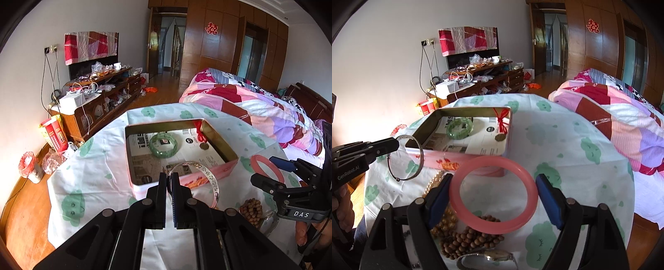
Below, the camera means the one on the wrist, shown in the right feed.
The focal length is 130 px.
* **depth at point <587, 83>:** 24.5 inches.
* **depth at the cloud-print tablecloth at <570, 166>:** 7.4 inches.
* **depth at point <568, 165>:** 7.5 inches.
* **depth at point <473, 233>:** 4.6 inches.
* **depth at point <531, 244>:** 4.4 inches.
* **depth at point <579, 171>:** 6.9 inches.
